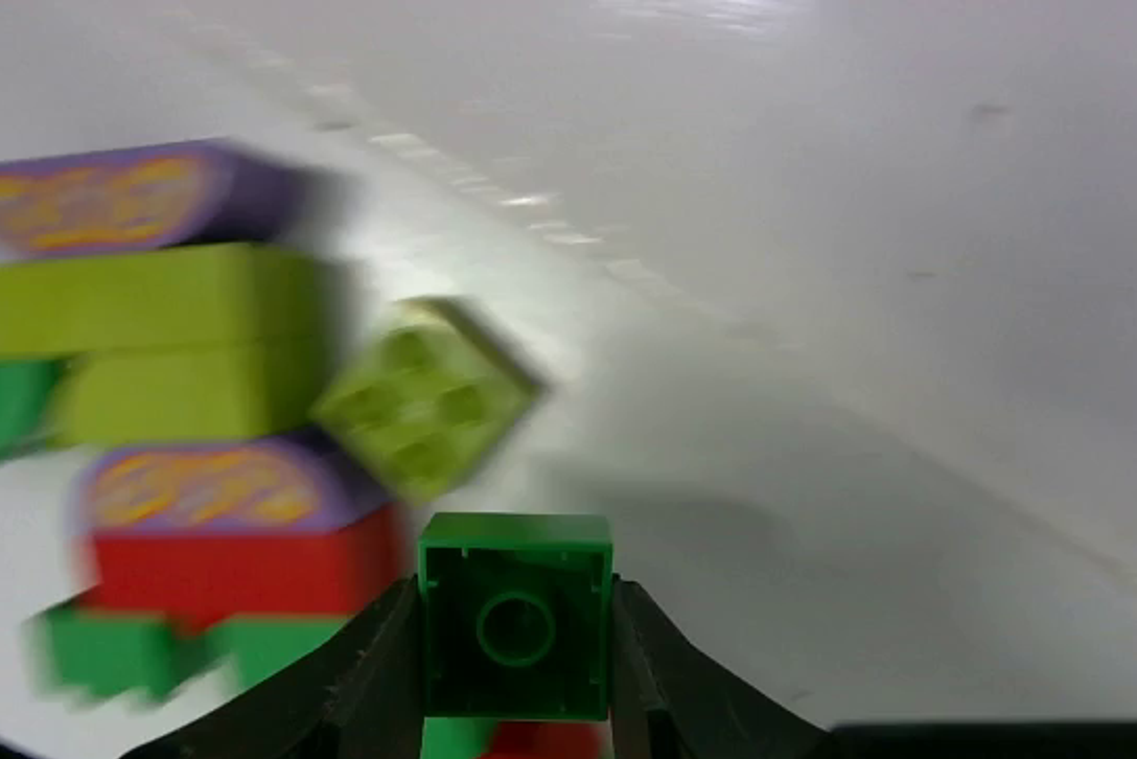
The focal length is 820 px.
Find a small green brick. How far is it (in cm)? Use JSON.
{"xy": [103, 653], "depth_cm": 18.4}
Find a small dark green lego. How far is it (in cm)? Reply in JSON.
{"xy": [517, 586], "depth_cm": 13.8}
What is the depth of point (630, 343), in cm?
17.5
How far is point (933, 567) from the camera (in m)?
0.17
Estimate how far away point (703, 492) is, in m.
0.18
